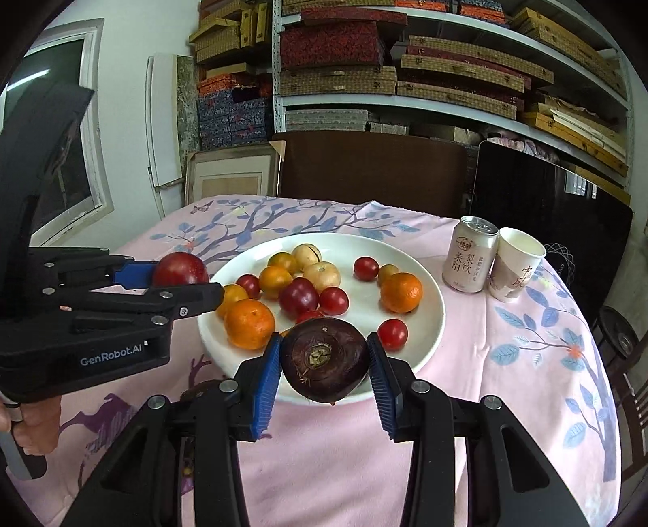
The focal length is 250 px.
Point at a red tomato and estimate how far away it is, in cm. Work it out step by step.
Position in the image: (392, 332)
Edge pixels: (386, 320), (401, 349)
Span in the image = sqrt((401 - 386)^2 + (349 - 320)^2) = 33 px
Actual span: about 2.9 cm
Distance from the camera = focal length * actual span / span in the image = 250 * 2.9 / 33 = 22.0 cm
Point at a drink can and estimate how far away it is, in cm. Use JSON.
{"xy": [473, 246], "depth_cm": 26.0}
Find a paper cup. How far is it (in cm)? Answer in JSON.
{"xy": [521, 253], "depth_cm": 22.4}
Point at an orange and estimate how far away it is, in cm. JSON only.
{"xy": [248, 319], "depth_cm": 20.6}
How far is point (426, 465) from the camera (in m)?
0.04
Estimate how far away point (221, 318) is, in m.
0.24
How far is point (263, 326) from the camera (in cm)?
20.8
